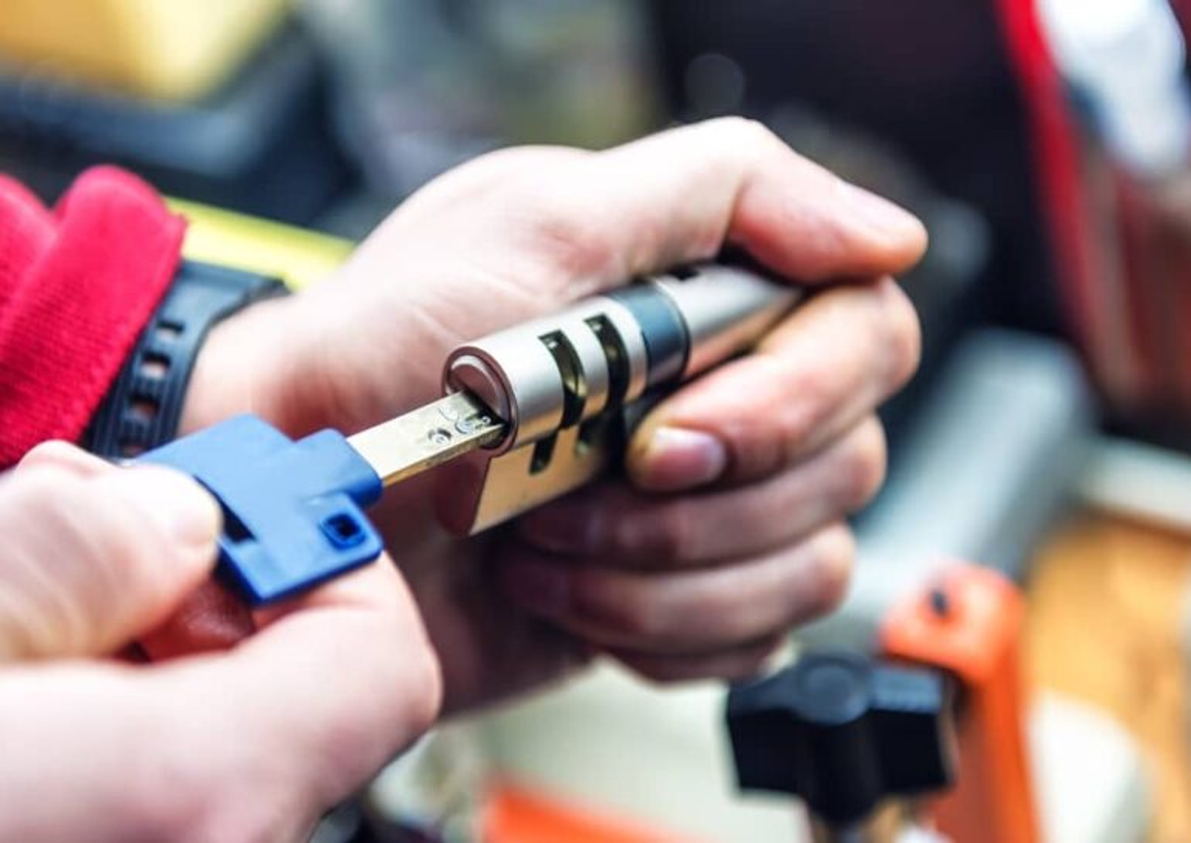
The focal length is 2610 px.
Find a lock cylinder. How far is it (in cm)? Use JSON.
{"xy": [614, 348], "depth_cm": 37.7}
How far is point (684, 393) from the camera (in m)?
0.40
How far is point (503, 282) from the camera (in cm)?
40.6
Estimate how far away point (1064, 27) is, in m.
0.56
